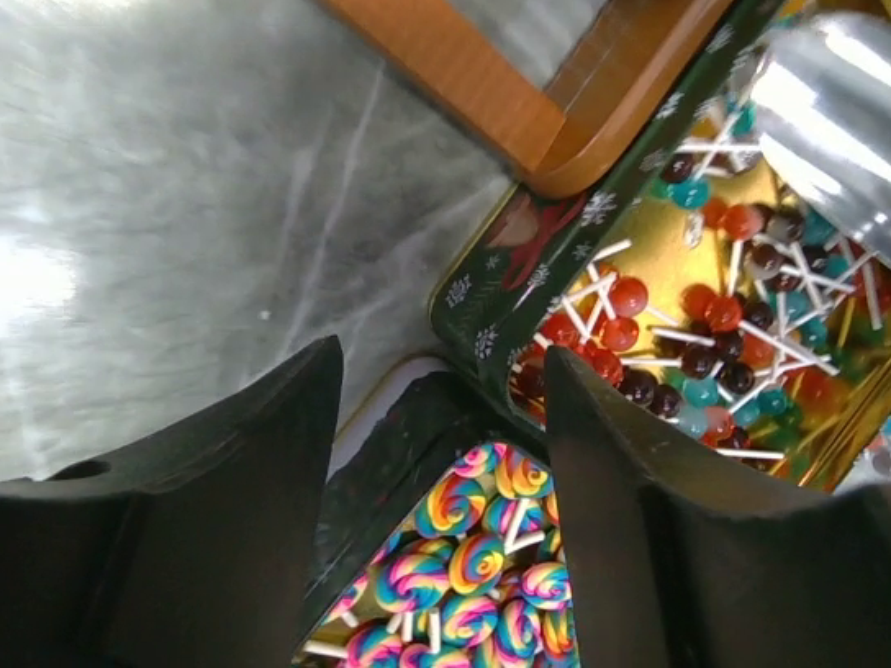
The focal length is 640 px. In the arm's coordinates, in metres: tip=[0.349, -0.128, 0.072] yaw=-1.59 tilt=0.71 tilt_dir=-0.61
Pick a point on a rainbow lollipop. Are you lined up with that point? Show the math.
Rainbow lollipop: pixel (452, 508)
Going straight down, the gripper lands at: (366, 281)
Offset right in the image ~ 0.026 m
Offset up in the image ~ -0.087 m
Image right, in the arm's axes = (cos(yaw), sin(yaw)) = (cos(-1.59), sin(-1.59)) = (-0.019, -1.000)
Image up, in the arm's axes = (-sin(yaw), cos(yaw)) = (1.000, -0.019)
Move = offset right * image right + offset up * image up = 0.026 * (-0.019, -1.000) + (-0.087) * (1.000, -0.019) = (-0.087, -0.024) m
Target = tip + move = (0.349, -0.128) + (-0.087, -0.024) = (0.262, -0.152) m
Distance to move = sqrt((-0.087)**2 + (-0.024)**2) = 0.090 m
Lined up (within 0.02 m)? 0.090 >= 0.02, so no
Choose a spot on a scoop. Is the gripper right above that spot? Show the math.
Scoop: pixel (873, 126)
Going straight down, the gripper lands at: (366, 281)
Offset right in the image ~ 0.147 m
Offset up in the image ~ 0.048 m
Image right, in the arm's axes = (cos(yaw), sin(yaw)) = (cos(-1.59), sin(-1.59)) = (-0.019, -1.000)
Image up, in the arm's axes = (-sin(yaw), cos(yaw)) = (1.000, -0.019)
Move = offset right * image right + offset up * image up = 0.147 * (-0.019, -1.000) + 0.048 * (1.000, -0.019) = (0.045, -0.148) m
Target = tip + move = (0.349, -0.128) + (0.045, -0.148) = (0.394, -0.276) m
Distance to move = sqrt(0.045**2 + (-0.148)**2) = 0.155 m
Lined up (within 0.02 m)? 0.155 >= 0.02, so no
